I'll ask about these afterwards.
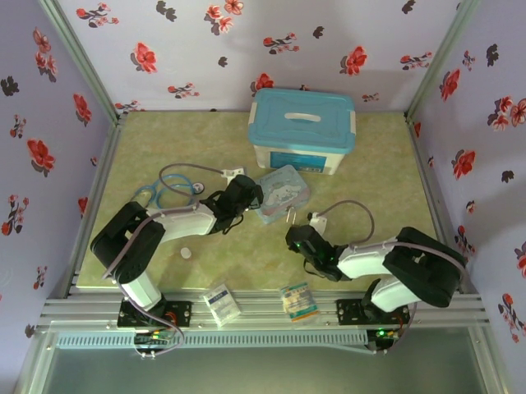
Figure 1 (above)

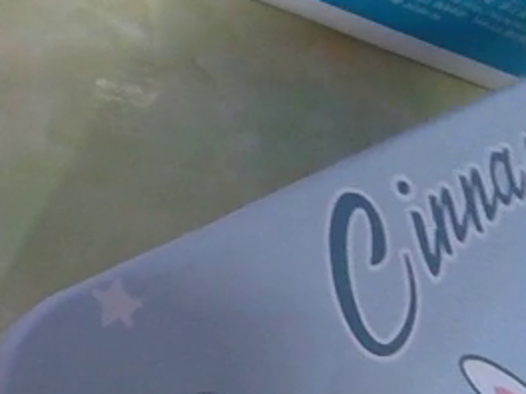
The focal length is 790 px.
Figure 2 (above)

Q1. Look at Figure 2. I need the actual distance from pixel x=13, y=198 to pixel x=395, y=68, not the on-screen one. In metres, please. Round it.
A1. around 0.13 m

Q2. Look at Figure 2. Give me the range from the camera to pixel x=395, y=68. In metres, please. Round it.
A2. around 0.25 m

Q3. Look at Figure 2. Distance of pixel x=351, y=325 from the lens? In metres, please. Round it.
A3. around 0.11 m

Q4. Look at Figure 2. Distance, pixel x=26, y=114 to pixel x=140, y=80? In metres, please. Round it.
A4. around 0.03 m

